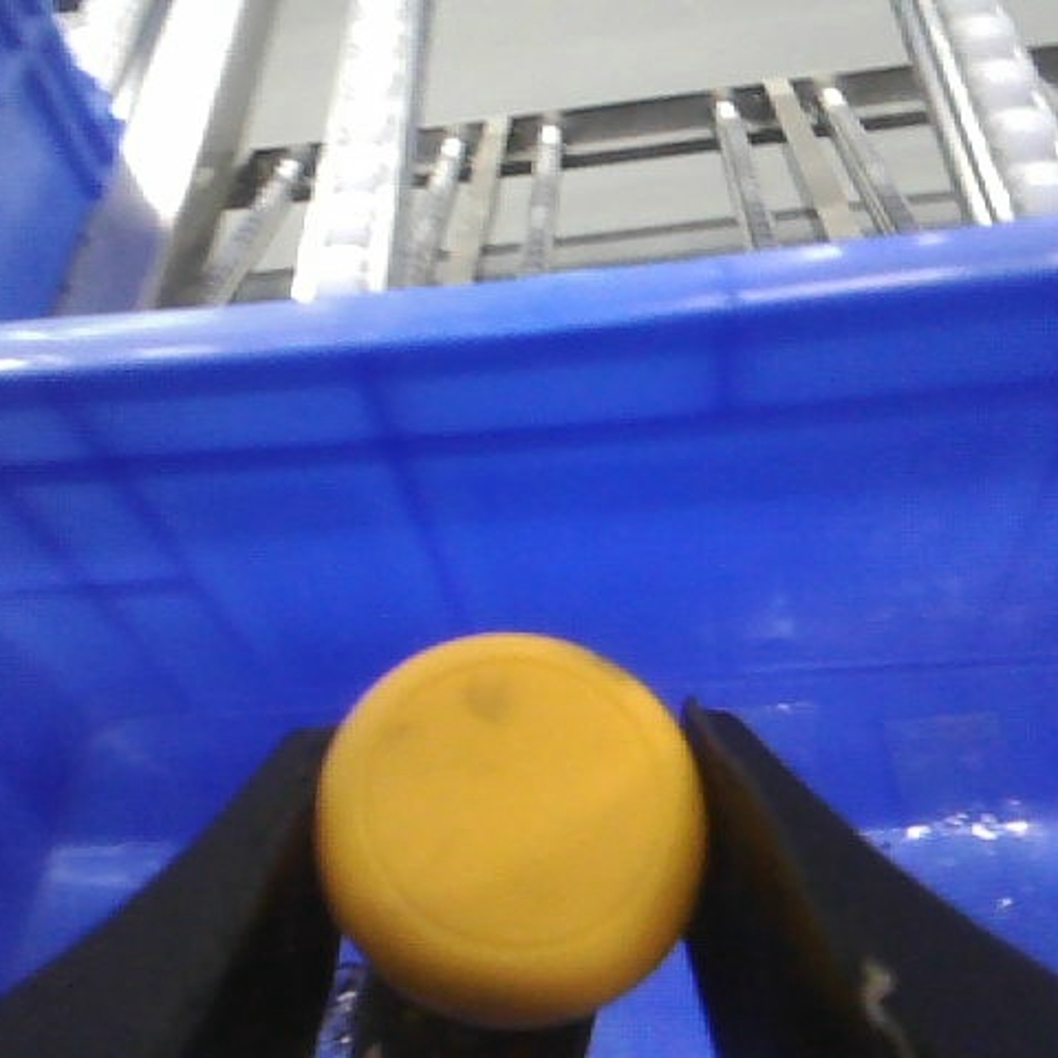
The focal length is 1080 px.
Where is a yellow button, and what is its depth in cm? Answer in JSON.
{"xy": [512, 821], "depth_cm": 9.9}
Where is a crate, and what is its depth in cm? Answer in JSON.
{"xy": [865, 494], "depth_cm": 24.7}
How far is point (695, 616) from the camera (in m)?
0.291
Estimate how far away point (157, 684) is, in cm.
32.7
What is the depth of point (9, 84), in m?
0.456
